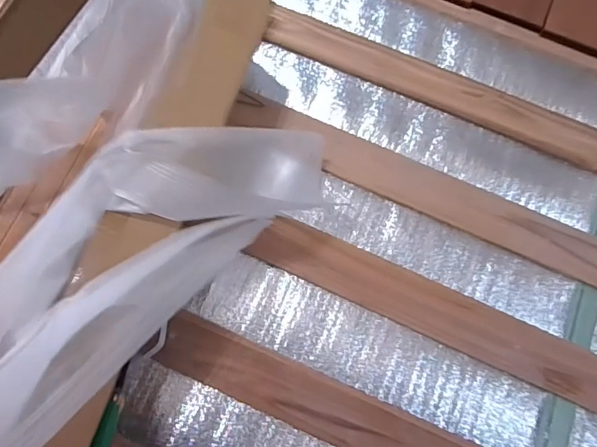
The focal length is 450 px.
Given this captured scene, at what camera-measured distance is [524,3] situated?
82.6cm

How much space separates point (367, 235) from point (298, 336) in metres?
0.191

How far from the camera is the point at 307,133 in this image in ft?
2.295

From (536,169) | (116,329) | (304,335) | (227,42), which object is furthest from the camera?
(536,169)

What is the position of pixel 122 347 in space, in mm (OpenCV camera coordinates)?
(-178, 125, 444)

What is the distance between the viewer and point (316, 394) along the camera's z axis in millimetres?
632

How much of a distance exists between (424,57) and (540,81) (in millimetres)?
201

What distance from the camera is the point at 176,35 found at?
1.708ft

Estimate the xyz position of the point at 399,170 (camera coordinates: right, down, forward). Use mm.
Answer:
(166, -90, 763)

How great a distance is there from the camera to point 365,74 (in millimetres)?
785

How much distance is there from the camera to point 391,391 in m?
0.652

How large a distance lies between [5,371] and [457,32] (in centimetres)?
83.9

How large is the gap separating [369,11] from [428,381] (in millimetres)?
631

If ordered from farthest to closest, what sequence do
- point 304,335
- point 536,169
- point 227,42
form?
point 536,169 → point 304,335 → point 227,42

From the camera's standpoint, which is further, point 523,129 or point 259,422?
point 523,129

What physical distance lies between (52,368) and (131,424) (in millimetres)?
260

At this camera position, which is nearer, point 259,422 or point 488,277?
point 259,422

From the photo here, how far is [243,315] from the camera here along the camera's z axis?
0.664 meters

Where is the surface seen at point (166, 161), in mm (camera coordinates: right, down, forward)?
(-147, -69, 489)

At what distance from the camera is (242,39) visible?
1.907ft

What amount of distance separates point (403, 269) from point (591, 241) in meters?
0.289

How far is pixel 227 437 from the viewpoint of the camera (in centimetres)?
61.8

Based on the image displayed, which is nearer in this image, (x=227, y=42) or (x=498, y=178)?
(x=227, y=42)
